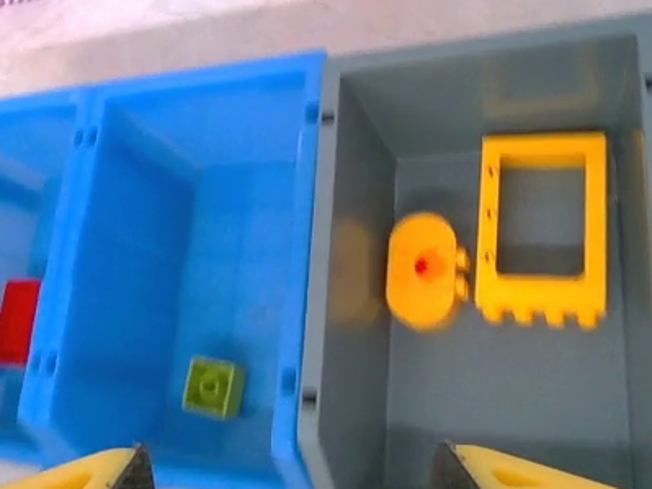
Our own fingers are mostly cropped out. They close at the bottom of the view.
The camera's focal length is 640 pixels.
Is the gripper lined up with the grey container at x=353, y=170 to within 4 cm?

No

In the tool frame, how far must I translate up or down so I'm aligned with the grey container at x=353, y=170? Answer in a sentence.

The TCP, moving up or down in the gripper's frame to center on the grey container at x=353, y=170, needs to go 4.5 cm down.

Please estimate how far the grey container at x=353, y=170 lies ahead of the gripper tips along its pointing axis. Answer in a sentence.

Along the tool axis, the grey container at x=353, y=170 sits beyond the tool tip by 25.1 cm.

